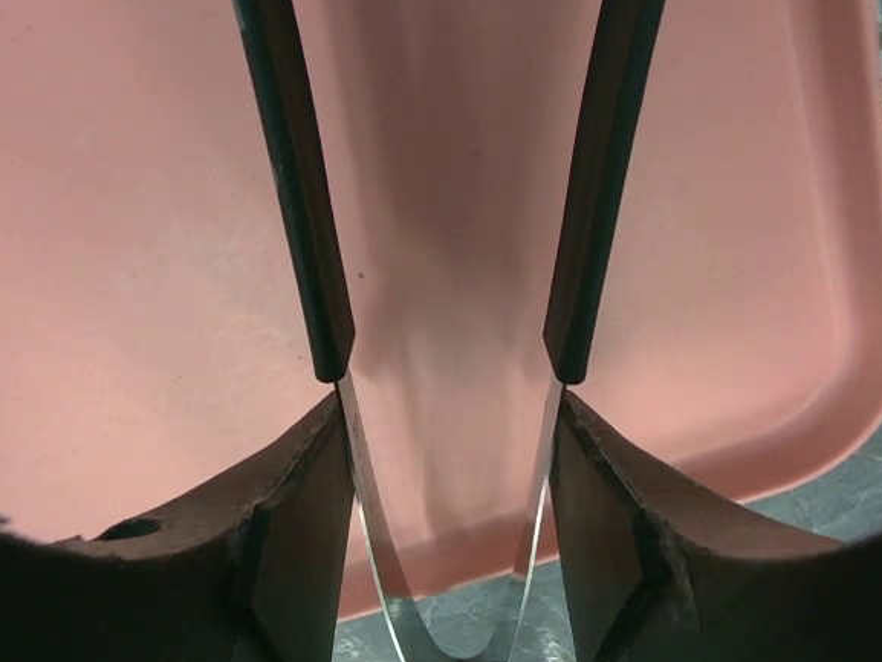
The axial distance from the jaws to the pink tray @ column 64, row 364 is 1.1 cm.
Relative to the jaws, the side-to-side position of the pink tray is 9.3 cm to the left.
